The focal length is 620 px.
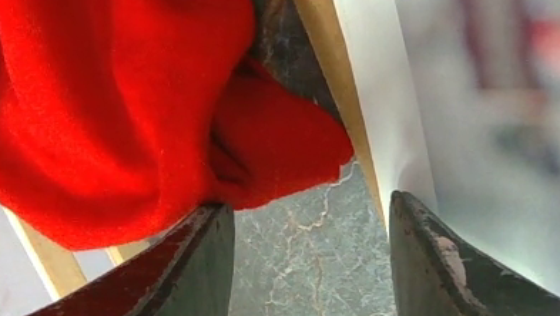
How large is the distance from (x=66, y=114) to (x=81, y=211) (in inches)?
1.24

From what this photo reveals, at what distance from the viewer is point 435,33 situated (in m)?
0.126

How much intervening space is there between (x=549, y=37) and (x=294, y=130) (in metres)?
0.065

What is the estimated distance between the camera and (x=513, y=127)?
12.2 centimetres

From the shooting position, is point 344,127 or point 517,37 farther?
point 344,127

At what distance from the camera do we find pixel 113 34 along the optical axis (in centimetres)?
15.0

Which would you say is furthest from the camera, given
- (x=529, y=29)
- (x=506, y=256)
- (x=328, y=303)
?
(x=328, y=303)

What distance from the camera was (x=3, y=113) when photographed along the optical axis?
0.186 metres

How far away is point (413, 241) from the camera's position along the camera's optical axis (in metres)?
0.110

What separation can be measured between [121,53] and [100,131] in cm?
2.0

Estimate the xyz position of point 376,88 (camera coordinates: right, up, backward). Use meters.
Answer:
(0.023, 0.016, -0.144)

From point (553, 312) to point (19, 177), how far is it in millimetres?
158

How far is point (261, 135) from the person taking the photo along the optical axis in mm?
150

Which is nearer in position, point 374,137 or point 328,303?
point 374,137

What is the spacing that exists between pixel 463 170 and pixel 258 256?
0.097 m

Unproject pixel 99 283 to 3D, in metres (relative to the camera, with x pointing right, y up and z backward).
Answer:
(-0.027, -0.019, -0.094)

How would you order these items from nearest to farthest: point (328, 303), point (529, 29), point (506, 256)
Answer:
point (529, 29)
point (506, 256)
point (328, 303)

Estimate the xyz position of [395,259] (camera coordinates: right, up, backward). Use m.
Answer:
(0.026, -0.023, -0.138)

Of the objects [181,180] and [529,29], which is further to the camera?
[181,180]

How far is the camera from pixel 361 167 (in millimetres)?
159

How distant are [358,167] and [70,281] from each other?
0.136 meters

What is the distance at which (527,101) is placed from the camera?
118mm

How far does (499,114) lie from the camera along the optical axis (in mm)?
124
